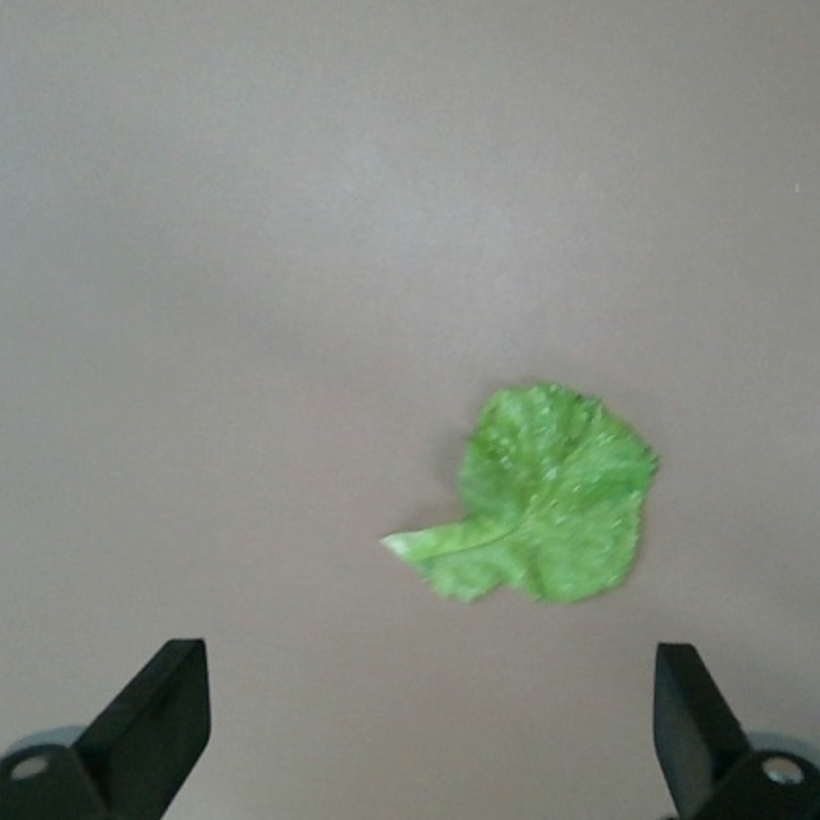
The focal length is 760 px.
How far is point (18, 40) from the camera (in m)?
0.53
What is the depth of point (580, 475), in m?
0.44
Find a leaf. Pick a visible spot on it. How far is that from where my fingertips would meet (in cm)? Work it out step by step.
Where the fingertips would meet: pixel (431, 685), depth ≈ 16.4 cm
Leaf: pixel (557, 473), depth ≈ 44.5 cm
Ahead = object depth - fingertip depth = 44.5 - 16.4 = 28.1 cm
Right of the fingertips ≈ 5.6 cm
Down from the fingertips ≈ -1.8 cm
Straight-line distance = sqrt(ahead^2 + right^2 + down^2) = sqrt(28.1^2 + 5.6^2 + (-1.8)^2) = 28.7 cm
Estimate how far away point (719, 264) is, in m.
0.43
